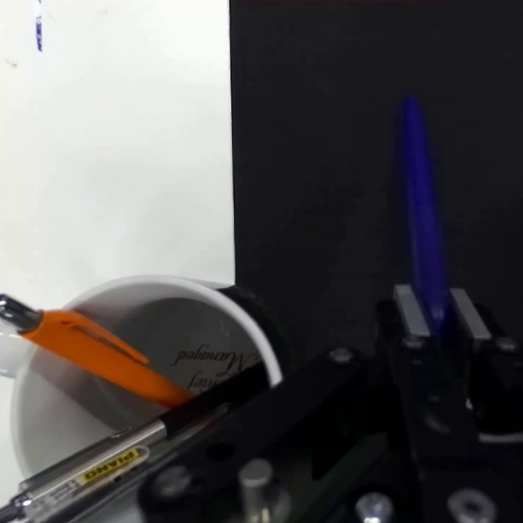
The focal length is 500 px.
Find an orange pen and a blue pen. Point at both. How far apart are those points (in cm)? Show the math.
Orange pen: pixel (61, 331), depth ≈ 15.3 cm
Blue pen: pixel (429, 271), depth ≈ 16.8 cm
Difference in the image plane ≈ 11.8 cm
Depth difference = 16.8 - 15.3 = 1.5 cm
Total distance = sqrt(difference in the image plane^2 + depth difference^2) = sqrt(11.8^2 + 1.5^2) = 11.9 cm
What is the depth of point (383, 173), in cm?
26.7
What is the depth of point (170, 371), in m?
0.249
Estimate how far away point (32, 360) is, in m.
0.159
